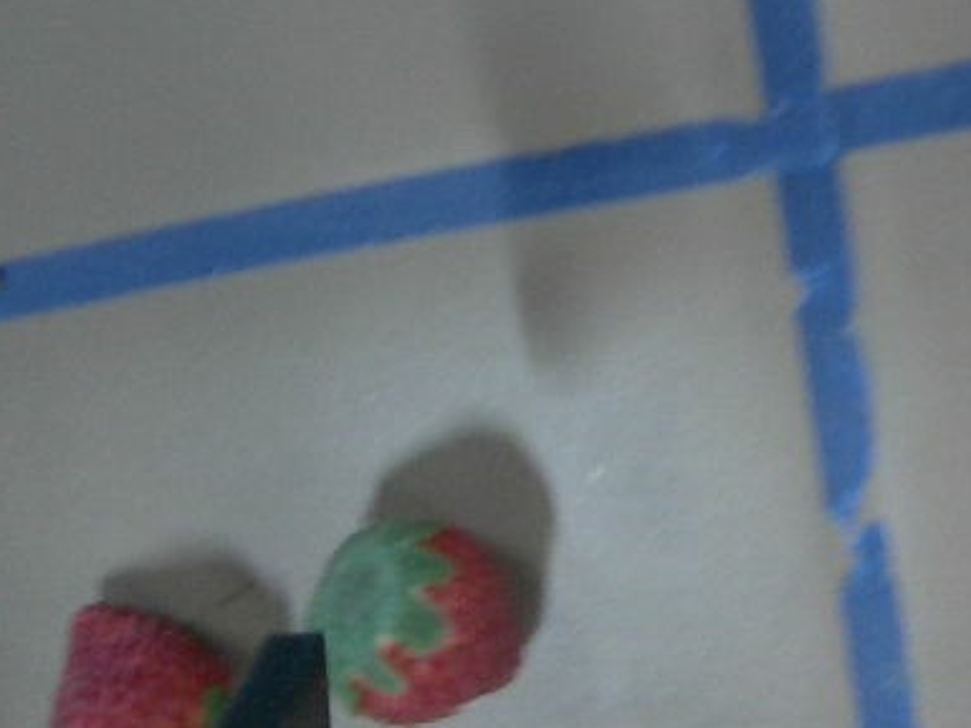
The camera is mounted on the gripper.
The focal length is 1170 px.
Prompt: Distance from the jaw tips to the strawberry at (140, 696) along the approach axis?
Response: Roughly 2.9 cm

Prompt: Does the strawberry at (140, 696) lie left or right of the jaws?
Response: Left

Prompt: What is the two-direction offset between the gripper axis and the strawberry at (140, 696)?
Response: 8.5 cm left; 2.1 cm down

